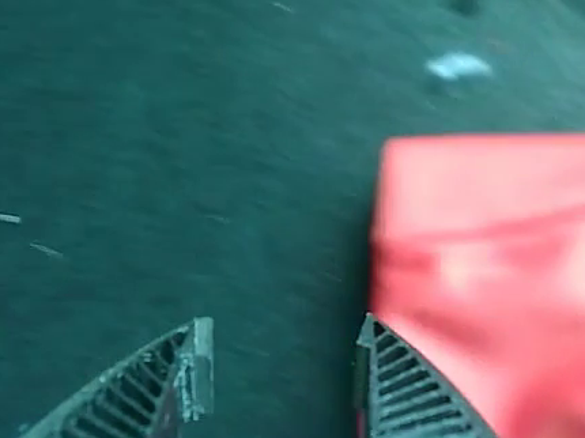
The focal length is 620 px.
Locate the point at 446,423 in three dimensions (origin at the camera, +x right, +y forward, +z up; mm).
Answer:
(23, 95, -31)

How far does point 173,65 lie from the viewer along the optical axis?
19.3 centimetres

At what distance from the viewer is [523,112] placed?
17.2cm

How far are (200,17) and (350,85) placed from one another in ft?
0.18

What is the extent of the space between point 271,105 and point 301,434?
0.306 feet

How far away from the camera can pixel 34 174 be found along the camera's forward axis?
0.19 metres

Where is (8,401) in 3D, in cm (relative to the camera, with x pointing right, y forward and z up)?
(-8.3, 17.7, -5.4)

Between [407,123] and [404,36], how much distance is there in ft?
0.09

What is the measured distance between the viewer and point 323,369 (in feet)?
0.54

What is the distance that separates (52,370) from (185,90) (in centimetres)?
9.3

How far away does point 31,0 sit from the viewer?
0.687 ft

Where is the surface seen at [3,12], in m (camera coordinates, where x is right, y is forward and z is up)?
(-0.100, 0.211, 0.071)

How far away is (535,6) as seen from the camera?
0.584 ft

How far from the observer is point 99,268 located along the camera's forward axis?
7.16 inches

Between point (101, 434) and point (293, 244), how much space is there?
3.55 inches

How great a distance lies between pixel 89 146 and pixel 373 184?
0.293 ft

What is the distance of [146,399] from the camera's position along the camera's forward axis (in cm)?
10.3

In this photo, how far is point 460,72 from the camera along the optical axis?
17.7 centimetres
